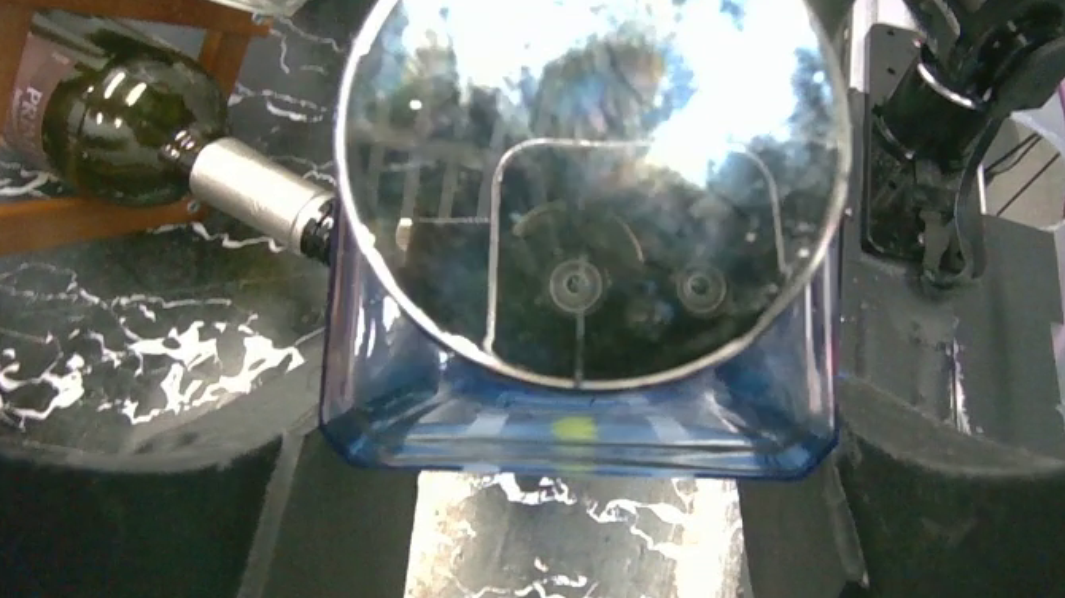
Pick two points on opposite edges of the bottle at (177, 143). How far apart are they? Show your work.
True size: about 6.1 cm
Edge pixels: (161, 203), (198, 66)
Size in pixels = sqrt((198 - 161)^2 + (203 - 66)^2) = 142 px
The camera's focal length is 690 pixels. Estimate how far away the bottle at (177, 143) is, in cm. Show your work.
Distance from the camera = focal length * true size / size in pixels = 690 * 6.1 / 142 = 29.6 cm
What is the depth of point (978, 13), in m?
0.333
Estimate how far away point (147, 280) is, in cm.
34.5
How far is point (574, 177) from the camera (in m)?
0.075
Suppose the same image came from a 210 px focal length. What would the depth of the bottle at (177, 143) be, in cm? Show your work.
Distance from the camera = focal length * true size / size in pixels = 210 * 6.1 / 142 = 9.0 cm
